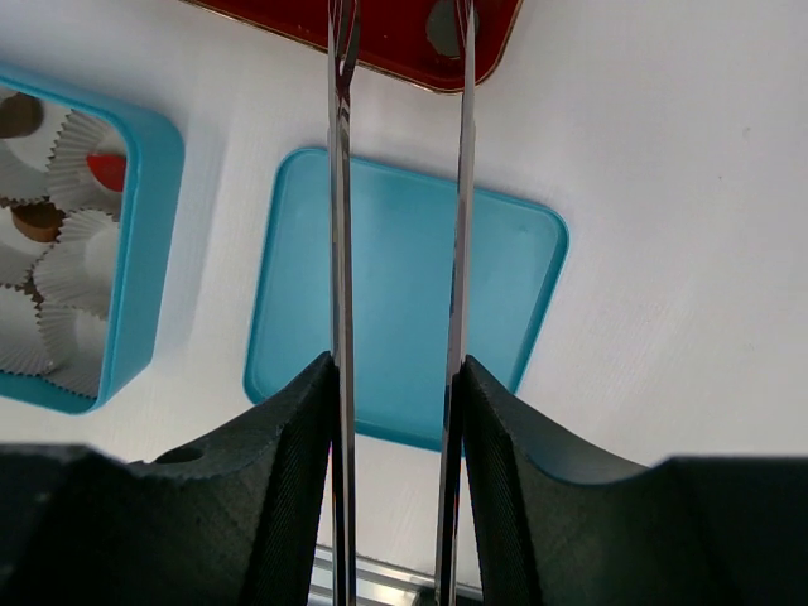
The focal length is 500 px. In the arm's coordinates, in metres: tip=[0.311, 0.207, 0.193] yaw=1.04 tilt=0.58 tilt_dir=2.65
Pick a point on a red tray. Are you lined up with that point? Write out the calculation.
Red tray: at (402, 32)
Going straight down, the gripper lands at: (409, 250)
Error right in the picture ≈ -0.005 m
Error up in the picture ≈ 0.126 m
Picture right, in the arm's axes = (cos(yaw), sin(yaw)) = (cos(1.04), sin(1.04)) = (0.506, 0.862)
Picture up, in the arm's axes = (-sin(yaw), cos(yaw)) = (-0.862, 0.506)
Move = error right × picture right + error up × picture up = -0.005 × (0.506, 0.862) + 0.126 × (-0.862, 0.506) = (-0.111, 0.059) m
Target = tip + move = (0.311, 0.207) + (-0.111, 0.059) = (0.200, 0.266) m
Distance to move = √((-0.111)² + 0.059²) = 0.126 m
Lined up (within 0.02 m)? 0.126 ≥ 0.02, so no
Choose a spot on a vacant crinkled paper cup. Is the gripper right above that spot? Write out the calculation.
Vacant crinkled paper cup: at (73, 274)
Going straight down, the gripper lands at: (409, 250)
Error right in the picture ≈ -0.215 m
Error up in the picture ≈ -0.015 m
Picture right, in the arm's axes = (cos(yaw), sin(yaw)) = (cos(1.04), sin(1.04)) = (0.506, 0.862)
Picture up, in the arm's axes = (-sin(yaw), cos(yaw)) = (-0.862, 0.506)
Move = error right × picture right + error up × picture up = -0.215 × (0.506, 0.862) + (-0.015) × (-0.862, 0.506) = (-0.096, -0.193) m
Target = tip + move = (0.311, 0.207) + (-0.096, -0.193) = (0.215, 0.014) m
Distance to move = √((-0.096)² + (-0.193)²) = 0.216 m
Lined up (within 0.02 m)? 0.216 ≥ 0.02, so no
